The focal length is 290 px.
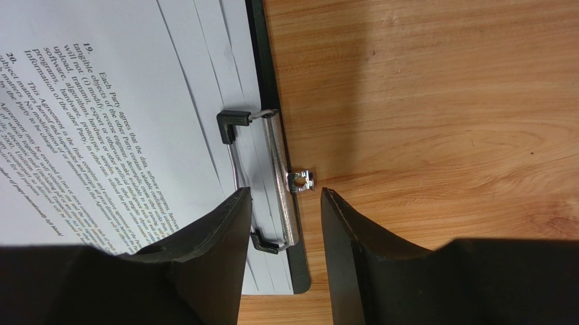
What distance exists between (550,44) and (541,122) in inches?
1.43

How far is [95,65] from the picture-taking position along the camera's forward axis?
0.127 meters

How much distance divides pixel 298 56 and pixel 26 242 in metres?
0.231

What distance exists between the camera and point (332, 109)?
5.28 inches

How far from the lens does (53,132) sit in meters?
0.149

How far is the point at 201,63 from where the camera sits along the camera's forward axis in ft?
0.408

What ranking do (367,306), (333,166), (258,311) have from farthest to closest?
1. (258,311)
2. (333,166)
3. (367,306)

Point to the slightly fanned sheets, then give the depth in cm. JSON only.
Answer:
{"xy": [102, 81], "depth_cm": 13.1}

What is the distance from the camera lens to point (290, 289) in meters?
0.222

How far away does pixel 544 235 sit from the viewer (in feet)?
0.573

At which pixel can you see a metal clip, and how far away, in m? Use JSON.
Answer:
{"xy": [282, 180], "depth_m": 0.154}

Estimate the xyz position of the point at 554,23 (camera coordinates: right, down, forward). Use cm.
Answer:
(10.1, -5.2, 10.9)

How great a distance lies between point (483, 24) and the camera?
0.362 feet

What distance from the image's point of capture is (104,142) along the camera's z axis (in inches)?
5.96

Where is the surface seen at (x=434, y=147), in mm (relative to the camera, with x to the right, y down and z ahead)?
(73, -7, 143)

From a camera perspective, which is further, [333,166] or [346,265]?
[333,166]

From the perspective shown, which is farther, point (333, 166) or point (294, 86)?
point (333, 166)

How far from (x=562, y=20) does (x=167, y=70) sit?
157 millimetres

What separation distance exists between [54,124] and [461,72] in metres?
0.193
